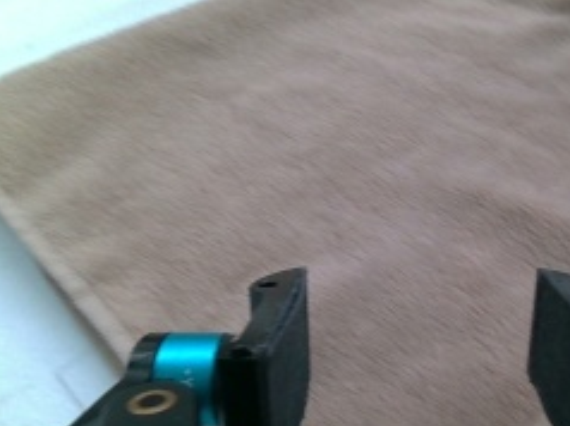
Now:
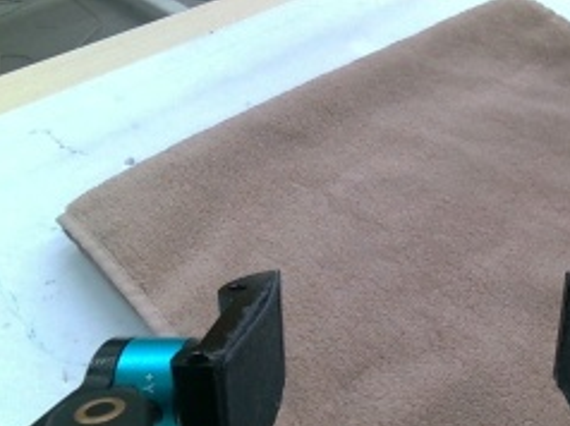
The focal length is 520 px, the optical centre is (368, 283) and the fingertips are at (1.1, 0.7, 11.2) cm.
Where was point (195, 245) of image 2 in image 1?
[74, 150]
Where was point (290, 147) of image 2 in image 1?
[193, 58]
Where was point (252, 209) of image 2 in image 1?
[145, 118]
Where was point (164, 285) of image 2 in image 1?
[33, 188]
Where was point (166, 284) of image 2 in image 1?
[36, 187]
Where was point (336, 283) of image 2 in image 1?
[231, 189]
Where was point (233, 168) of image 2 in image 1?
[125, 77]
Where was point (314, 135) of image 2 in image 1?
[220, 47]
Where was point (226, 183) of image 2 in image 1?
[116, 91]
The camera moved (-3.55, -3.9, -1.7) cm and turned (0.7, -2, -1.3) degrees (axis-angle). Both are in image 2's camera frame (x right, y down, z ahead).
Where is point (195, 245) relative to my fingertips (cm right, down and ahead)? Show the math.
Match in image 1: (74, 150)
Lens distortion: small
With the camera's turn undone = (74, 150) rotated by (-0.7, 2, 1.3) degrees = (101, 153)
Shift in x = 101 - 195 = -94 px
Pixels from centre = 101 - 368 = -267 px
Depth = (focal length * move right - pixels from centre * move ahead) / shift = (520 * (-3.55) - (-267) * (-1.7)) / (-94) = (-1846 - 453.9) / (-94) = -2299.9 / (-94) = 24.5 cm
Right of the camera = (x - centre x) * depth / focal length = (195 - 368) * 24.5 / 520 = -8.2 cm
Down from the camera = (y - centre y) * depth / focal length = (245 - 283) * 24.5 / 520 = -1.8 cm
Offset = (right, down, depth) - fingertips = (-8.2, -1.8, 24.5) - (1.1, 0.7, 11.2) = (-9.3, -2.5, 13.3) cm
Between the fingers? no
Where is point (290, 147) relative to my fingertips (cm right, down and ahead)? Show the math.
Match in image 1: (193, 58)
Lens distortion: small
With the camera's turn undone = (193, 58) rotated by (-0.7, 2, 1.3) degrees = (219, 64)
Shift in y = 64 - 147 = -83 px
Pixels from centre = 64 - 283 = -219 px
Depth = (focal length * move down - pixels from centre * move ahead) / shift = (520 * (-3.9) - (-219) * (-1.7)) / (-83) = (-2028 - 372.3) / (-83) = -2400.3 / (-83) = 28.9 cm
Right of the camera = (x - centre x) * depth / focal length = (290 - 368) * 28.9 / 520 = -4.3 cm
Down from the camera = (y - centre y) * depth / focal length = (147 - 283) * 28.9 / 520 = -7.6 cm
Offset = (right, down, depth) - fingertips = (-4.3, -7.6, 28.9) - (1.1, 0.7, 11.2) = (-5.4, -8.3, 17.7) cm
Between the fingers? no
